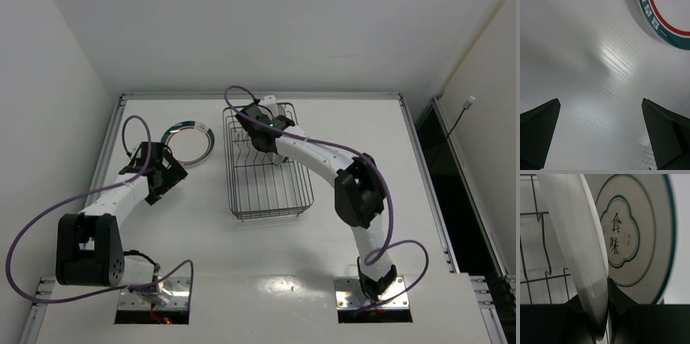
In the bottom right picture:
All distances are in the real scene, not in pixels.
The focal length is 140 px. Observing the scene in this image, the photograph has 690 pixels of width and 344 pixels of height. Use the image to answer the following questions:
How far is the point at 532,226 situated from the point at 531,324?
0.818ft

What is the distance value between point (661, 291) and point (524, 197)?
0.26 m

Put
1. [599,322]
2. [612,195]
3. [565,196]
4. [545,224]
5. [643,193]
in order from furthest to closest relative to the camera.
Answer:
[545,224]
[612,195]
[643,193]
[599,322]
[565,196]

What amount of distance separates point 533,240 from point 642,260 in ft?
0.64

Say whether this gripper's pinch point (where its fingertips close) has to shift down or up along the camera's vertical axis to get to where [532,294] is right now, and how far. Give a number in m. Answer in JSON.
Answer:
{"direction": "down", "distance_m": 0.040}

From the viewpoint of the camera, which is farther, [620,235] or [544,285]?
[544,285]

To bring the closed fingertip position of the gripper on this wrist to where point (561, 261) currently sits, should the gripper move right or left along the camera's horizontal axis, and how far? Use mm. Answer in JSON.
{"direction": "left", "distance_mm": 76}

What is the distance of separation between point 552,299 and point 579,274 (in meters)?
0.22

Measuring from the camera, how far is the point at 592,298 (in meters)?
0.08

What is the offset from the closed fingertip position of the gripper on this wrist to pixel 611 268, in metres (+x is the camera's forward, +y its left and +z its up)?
(0.048, -0.013, 0.010)

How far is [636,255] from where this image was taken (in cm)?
14.8

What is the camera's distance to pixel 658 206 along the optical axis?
0.375ft

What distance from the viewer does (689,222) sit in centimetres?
32.9

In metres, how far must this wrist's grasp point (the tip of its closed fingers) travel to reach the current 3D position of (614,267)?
0.04

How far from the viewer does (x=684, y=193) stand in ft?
1.06

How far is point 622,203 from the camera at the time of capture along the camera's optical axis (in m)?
0.16

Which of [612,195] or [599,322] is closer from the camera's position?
[599,322]

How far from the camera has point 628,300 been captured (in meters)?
0.08

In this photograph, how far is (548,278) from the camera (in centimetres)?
25.1

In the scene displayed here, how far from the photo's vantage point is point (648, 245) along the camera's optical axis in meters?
0.13

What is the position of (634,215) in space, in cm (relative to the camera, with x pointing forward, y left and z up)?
(14.2, -3.0, 4.4)

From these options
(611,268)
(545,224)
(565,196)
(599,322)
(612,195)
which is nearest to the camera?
(565,196)

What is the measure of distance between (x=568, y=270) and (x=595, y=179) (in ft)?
0.52

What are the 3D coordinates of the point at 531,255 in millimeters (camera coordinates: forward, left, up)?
(244, 129, 6)

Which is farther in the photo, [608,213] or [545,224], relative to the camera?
[545,224]

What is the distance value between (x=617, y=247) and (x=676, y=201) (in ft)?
0.77

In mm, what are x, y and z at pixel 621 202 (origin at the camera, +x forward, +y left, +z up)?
(158, -19, 63)
